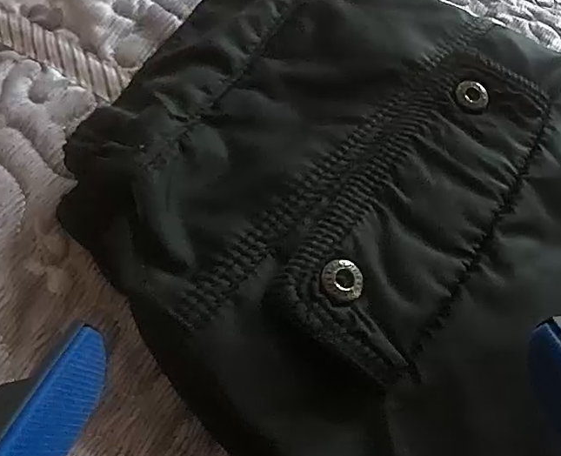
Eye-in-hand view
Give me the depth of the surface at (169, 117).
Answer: Roughly 15.4 cm from the viewpoint.
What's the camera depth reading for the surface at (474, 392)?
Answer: It's about 13.0 cm away.
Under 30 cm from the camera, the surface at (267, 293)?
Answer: yes
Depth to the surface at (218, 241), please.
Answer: About 14.5 cm.
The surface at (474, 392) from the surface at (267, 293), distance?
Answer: Approximately 6.0 cm.
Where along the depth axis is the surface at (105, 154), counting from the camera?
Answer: Roughly 14.8 cm from the viewpoint.
